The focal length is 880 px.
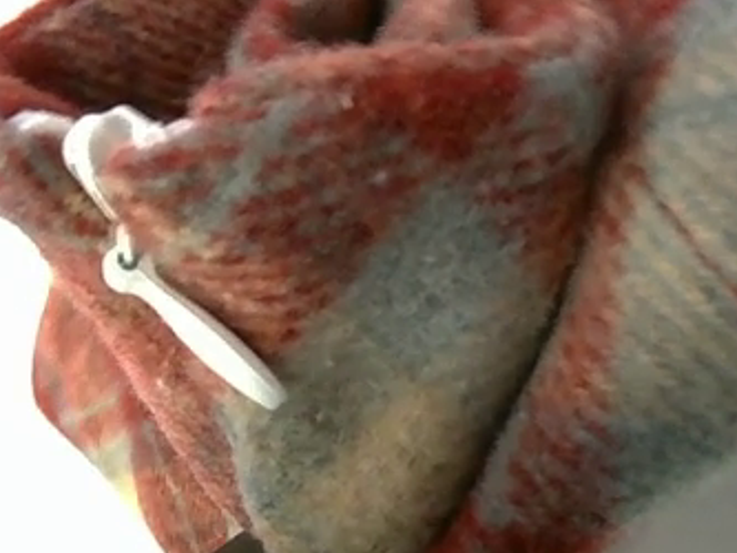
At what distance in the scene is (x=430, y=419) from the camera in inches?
3.49

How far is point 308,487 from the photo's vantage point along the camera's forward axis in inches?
3.40

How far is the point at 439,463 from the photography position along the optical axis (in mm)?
89

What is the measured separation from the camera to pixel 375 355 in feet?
0.293

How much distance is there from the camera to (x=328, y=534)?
0.280ft

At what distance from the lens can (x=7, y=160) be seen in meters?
0.092

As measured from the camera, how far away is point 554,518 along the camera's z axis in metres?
0.086
